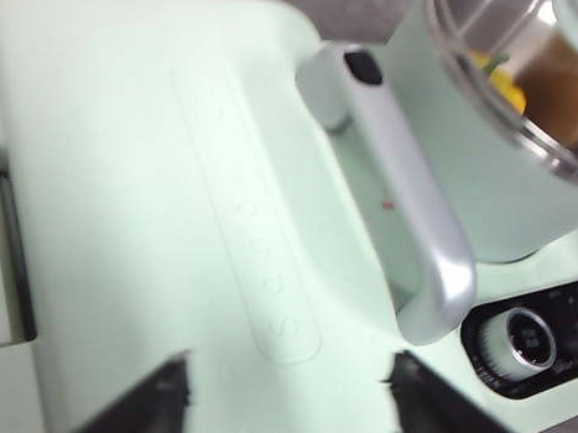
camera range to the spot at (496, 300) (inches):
12.3
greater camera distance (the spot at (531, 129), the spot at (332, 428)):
spot at (531, 129)
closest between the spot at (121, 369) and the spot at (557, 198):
spot at (121, 369)
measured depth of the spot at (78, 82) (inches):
9.3
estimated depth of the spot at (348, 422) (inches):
8.0
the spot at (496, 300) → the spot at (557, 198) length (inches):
2.8
